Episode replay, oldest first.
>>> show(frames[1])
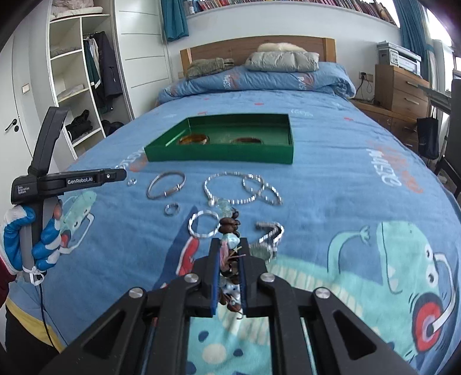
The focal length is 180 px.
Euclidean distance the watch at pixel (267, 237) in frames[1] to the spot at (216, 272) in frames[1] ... 114mm
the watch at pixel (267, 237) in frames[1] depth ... 182mm
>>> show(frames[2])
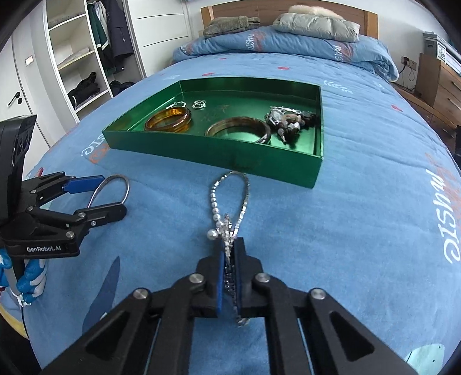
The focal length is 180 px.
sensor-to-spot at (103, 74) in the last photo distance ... 911mm
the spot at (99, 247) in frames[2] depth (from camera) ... 128mm
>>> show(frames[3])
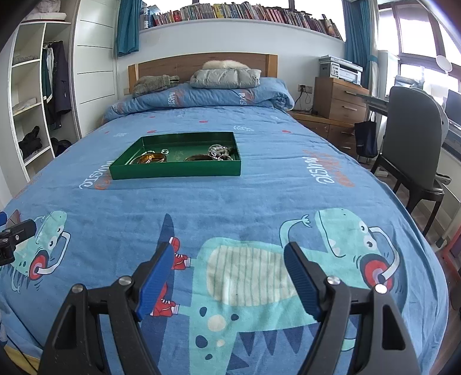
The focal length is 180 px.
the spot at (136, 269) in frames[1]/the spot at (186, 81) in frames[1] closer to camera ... the spot at (136, 269) in frames[1]
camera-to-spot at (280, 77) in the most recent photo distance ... 1593mm
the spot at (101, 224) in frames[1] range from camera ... 236mm
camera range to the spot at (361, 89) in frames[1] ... 1229mm
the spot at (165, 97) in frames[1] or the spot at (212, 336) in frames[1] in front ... the spot at (212, 336) in frames[1]
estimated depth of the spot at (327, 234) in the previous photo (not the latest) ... 116mm
